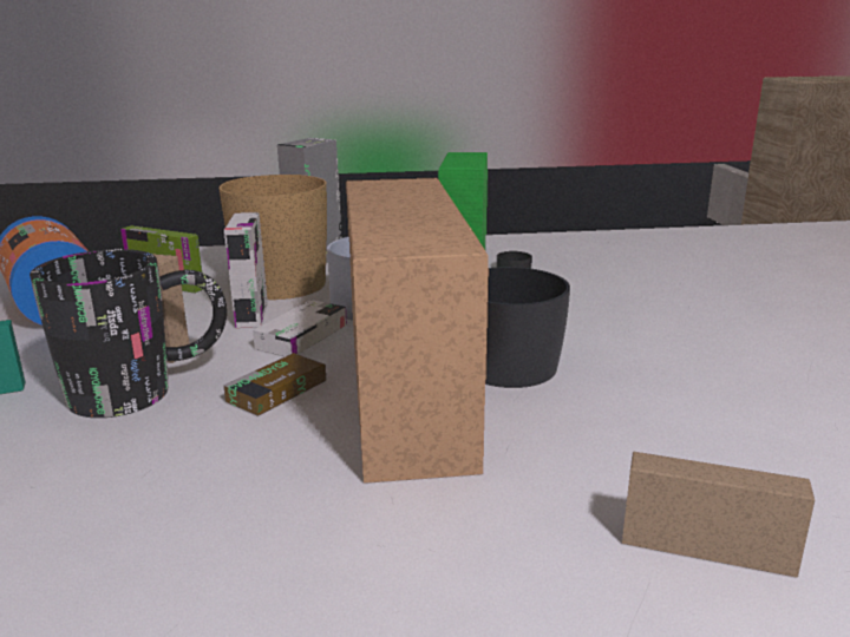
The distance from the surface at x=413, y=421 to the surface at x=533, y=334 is 0.13 meters.
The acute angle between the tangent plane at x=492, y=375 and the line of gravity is 9 deg.
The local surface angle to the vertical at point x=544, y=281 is 1 deg.
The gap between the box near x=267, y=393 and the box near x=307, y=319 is 0.02 meters.
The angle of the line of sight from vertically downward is 68 deg.
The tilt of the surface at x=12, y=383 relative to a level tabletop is 90 deg.
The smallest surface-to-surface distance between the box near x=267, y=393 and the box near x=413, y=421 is 0.02 meters.
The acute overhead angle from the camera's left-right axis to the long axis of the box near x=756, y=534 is 18 deg.
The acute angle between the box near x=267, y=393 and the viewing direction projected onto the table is 37 deg.
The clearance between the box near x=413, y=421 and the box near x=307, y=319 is 0.03 meters.
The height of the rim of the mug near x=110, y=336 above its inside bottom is 0.09 meters.
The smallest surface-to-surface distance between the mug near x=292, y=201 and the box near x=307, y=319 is 0.05 meters.
